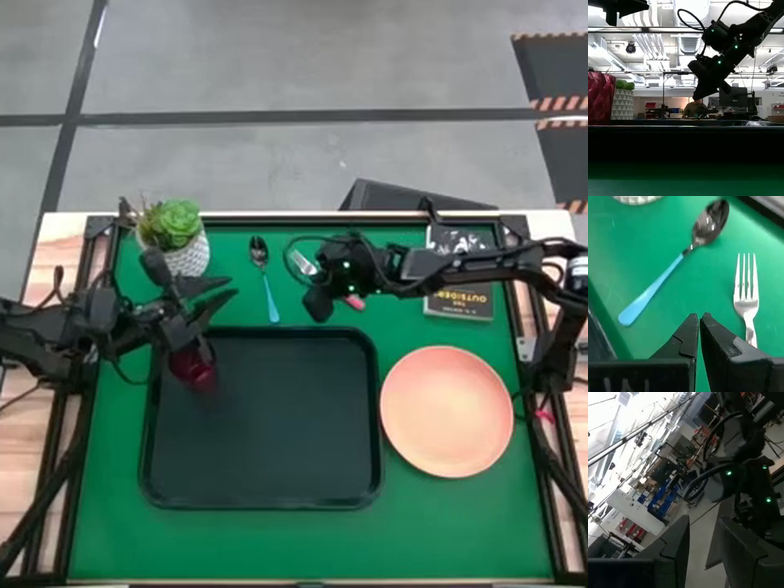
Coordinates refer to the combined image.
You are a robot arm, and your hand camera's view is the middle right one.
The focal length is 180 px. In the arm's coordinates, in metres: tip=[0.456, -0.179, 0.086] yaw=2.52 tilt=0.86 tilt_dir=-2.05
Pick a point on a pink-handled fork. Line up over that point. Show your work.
Pink-handled fork: pixel (746, 299)
Going straight down, the gripper lands at: (708, 353)
Error right in the picture ≈ 0.050 m
Error up in the picture ≈ 0.064 m
Picture right, in the arm's axes = (cos(yaw), sin(yaw)) = (cos(2.52), sin(2.52)) = (-0.813, 0.582)
Picture up, in the arm's axes = (-sin(yaw), cos(yaw)) = (-0.582, -0.813)
Move = error right * picture right + error up * picture up = 0.050 * (-0.813, 0.582) + 0.064 * (-0.582, -0.813) = (-0.078, -0.023) m
New position = tip + move = (0.456, -0.179) + (-0.078, -0.023) = (0.378, -0.202) m
Distance to move = sqrt((-0.078)^2 + (-0.023)^2) = 0.081 m
Already lined up (within 0.02 m)? 0.081 >= 0.02, so no
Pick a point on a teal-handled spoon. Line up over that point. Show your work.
Teal-handled spoon: pixel (669, 272)
Going straight down, the gripper lands at: (708, 353)
Error right in the picture ≈ -0.049 m
Error up in the picture ≈ 0.113 m
Picture right, in the arm's axes = (cos(yaw), sin(yaw)) = (cos(2.52), sin(2.52)) = (-0.813, 0.582)
Picture up, in the arm's axes = (-sin(yaw), cos(yaw)) = (-0.582, -0.813)
Move = error right * picture right + error up * picture up = -0.049 * (-0.813, 0.582) + 0.113 * (-0.582, -0.813) = (-0.026, -0.120) m
New position = tip + move = (0.456, -0.179) + (-0.026, -0.120) = (0.430, -0.299) m
Distance to move = sqrt((-0.026)^2 + (-0.120)^2) = 0.123 m
Already lined up (within 0.02 m)? 0.123 >= 0.02, so no
